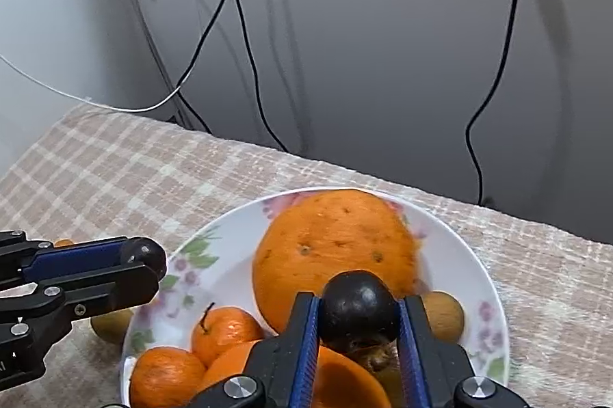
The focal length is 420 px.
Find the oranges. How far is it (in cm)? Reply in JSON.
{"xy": [337, 255], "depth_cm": 16.0}
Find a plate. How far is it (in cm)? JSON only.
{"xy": [477, 279], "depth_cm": 17.8}
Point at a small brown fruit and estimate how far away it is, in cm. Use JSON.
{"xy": [111, 324], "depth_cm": 20.4}
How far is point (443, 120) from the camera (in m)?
0.398
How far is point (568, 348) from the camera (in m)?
0.177
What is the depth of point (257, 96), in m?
0.509
